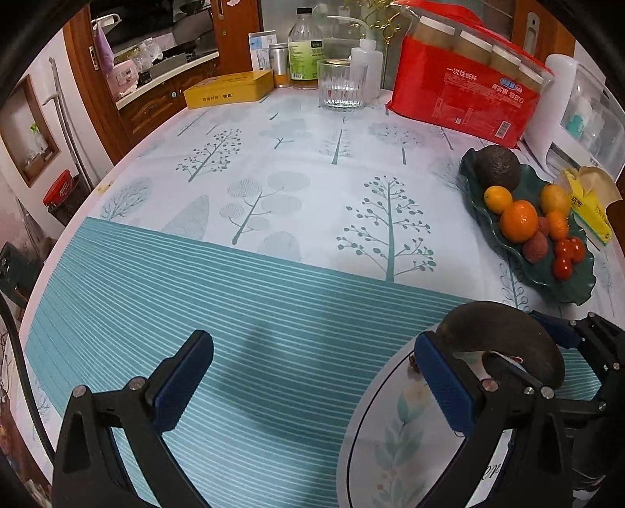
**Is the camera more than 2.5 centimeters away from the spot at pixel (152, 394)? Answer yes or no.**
Yes.

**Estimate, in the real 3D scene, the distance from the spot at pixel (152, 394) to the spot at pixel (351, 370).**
Between the spot at pixel (152, 394) and the spot at pixel (351, 370), the distance is 11.4 centimeters.

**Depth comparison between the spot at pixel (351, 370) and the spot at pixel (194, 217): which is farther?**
Checking the spot at pixel (351, 370) against the spot at pixel (194, 217), the farther from the camera turns out to be the spot at pixel (194, 217).

